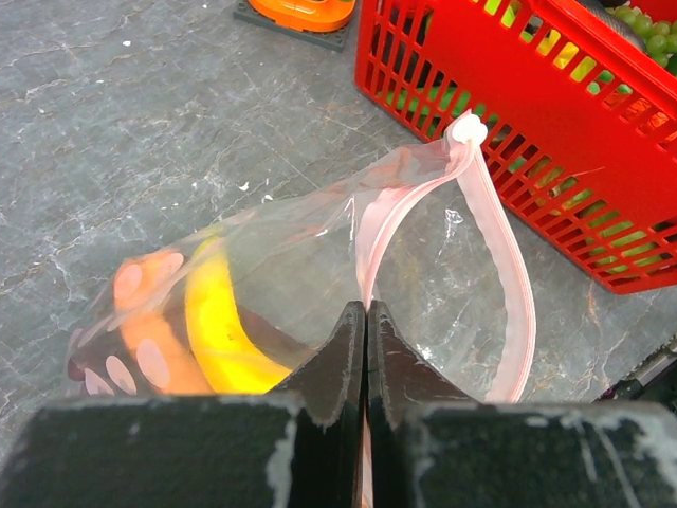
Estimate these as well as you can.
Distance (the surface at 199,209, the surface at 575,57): 34 cm
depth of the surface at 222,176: 45 cm
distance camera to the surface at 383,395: 8 cm
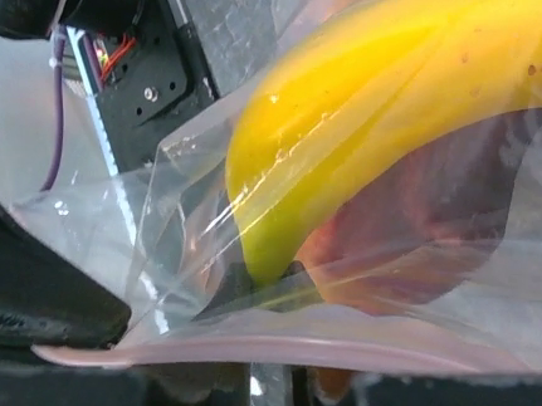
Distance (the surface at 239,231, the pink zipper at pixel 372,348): 4 cm
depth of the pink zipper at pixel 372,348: 9 cm
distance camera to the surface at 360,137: 11 cm
